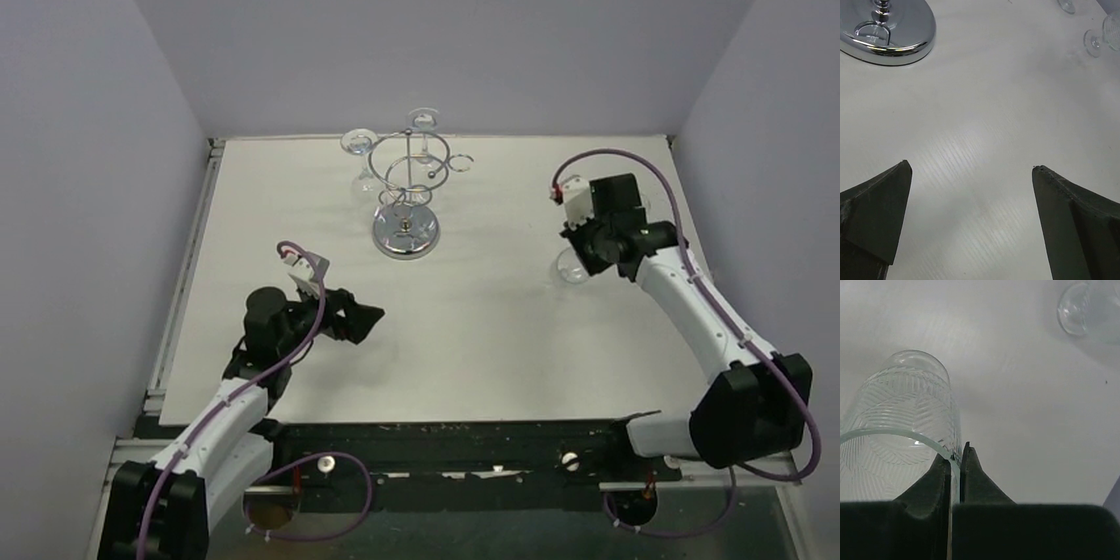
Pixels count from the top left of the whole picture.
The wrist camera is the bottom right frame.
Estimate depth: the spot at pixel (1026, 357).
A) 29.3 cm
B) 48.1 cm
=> A) 29.3 cm
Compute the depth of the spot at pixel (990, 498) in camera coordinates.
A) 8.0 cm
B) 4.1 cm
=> A) 8.0 cm
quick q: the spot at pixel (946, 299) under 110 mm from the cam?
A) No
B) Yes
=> A) No
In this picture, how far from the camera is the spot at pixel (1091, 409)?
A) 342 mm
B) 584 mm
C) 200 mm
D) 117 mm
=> A) 342 mm
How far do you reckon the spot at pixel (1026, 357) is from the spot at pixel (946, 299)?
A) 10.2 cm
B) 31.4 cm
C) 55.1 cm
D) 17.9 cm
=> A) 10.2 cm
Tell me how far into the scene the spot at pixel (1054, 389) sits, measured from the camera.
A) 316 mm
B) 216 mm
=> A) 316 mm
